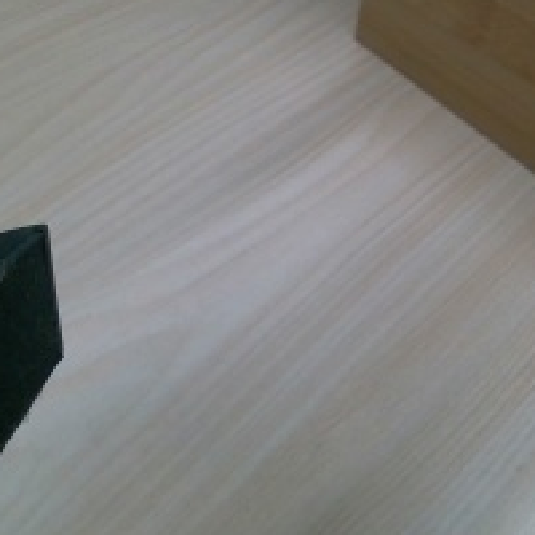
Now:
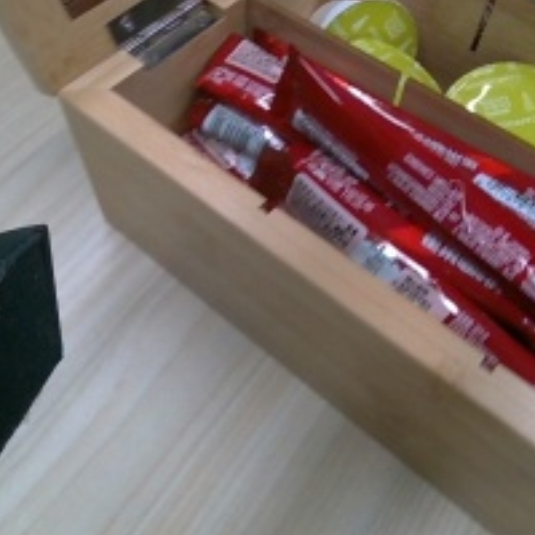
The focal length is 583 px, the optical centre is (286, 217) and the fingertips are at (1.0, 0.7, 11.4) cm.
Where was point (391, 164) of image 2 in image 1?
out of view
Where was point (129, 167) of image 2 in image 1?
out of view
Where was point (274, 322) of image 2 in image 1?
[519, 91]
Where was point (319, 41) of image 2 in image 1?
out of view
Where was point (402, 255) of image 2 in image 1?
out of view
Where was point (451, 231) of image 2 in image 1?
out of view
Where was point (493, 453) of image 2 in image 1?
out of view
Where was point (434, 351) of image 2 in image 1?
out of view
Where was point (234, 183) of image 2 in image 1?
out of view
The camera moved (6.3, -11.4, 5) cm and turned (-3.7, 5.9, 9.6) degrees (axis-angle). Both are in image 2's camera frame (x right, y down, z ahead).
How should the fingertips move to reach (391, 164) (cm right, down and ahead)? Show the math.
In image 1: out of view, so can't triangulate
Depth ≈ 16.6 cm
Right of the camera = (x - centre x) * depth / focal length = (391 - 286) * 16.6 / 583 = 3.0 cm
Down from the camera = (y - centre y) * depth / focal length = (164 - 217) * 16.6 / 583 = -1.5 cm
Offset = (right, down, depth) - fingertips = (3.0, -1.5, 16.6) - (1.0, 0.7, 11.4) = (2.0, -2.2, 5.2) cm
Between the fingers? no
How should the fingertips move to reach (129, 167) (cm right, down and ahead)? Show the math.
In image 1: out of view, so can't triangulate
Depth ≈ 18.6 cm
Right of the camera = (x - centre x) * depth / focal length = (129 - 286) * 18.6 / 583 = -5.0 cm
Down from the camera = (y - centre y) * depth / focal length = (167 - 217) * 18.6 / 583 = -1.6 cm
Offset = (right, down, depth) - fingertips = (-5.0, -1.6, 18.6) - (1.0, 0.7, 11.4) = (-6.0, -2.3, 7.2) cm
Between the fingers? no
